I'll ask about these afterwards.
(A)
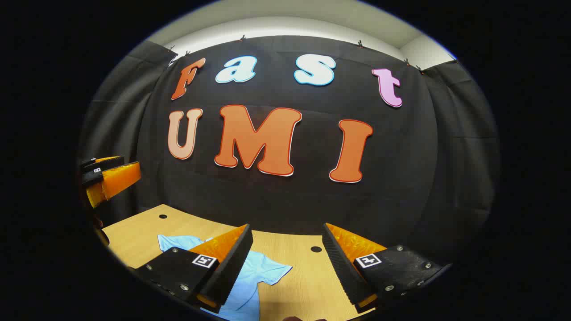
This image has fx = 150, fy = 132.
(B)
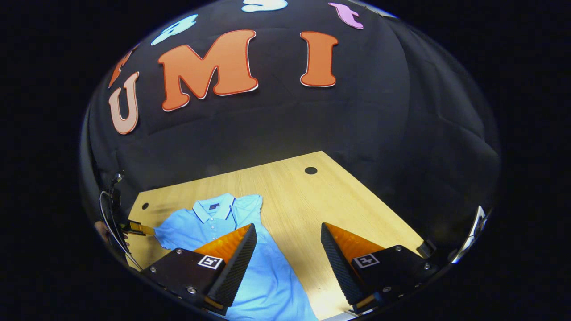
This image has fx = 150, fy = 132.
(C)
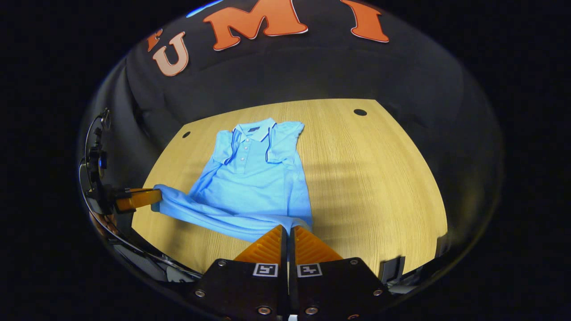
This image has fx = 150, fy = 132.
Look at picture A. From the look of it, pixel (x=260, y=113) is 54 centimetres from the camera.
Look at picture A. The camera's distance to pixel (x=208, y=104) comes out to 55 centimetres.
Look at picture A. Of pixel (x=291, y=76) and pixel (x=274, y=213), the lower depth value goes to pixel (x=291, y=76).
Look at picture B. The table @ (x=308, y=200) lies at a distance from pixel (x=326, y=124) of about 40 centimetres.
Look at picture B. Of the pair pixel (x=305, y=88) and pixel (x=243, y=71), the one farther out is pixel (x=305, y=88).
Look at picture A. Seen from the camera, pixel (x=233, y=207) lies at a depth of 64 centimetres.
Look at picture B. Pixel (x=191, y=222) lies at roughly 35 centimetres from the camera.
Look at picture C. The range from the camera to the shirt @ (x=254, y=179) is 35 centimetres.
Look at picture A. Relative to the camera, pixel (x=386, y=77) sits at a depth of 46 centimetres.
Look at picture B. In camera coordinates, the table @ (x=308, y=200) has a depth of 45 centimetres.
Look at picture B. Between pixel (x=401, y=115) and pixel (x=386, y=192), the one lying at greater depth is pixel (x=386, y=192).
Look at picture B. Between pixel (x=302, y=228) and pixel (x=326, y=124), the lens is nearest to pixel (x=302, y=228).
